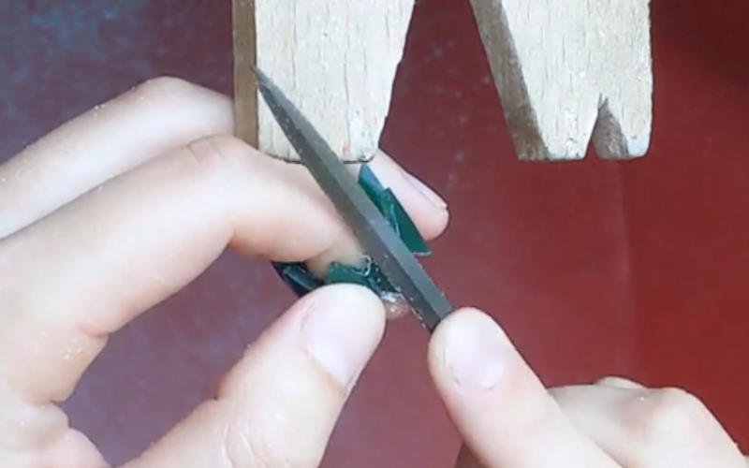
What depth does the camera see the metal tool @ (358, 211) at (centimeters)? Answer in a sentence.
The z-distance from the camera to the metal tool @ (358, 211) is 35.3 centimeters.
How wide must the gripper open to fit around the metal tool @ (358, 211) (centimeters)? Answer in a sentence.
The metal tool @ (358, 211) is approximately 0.6 centimeters in width.
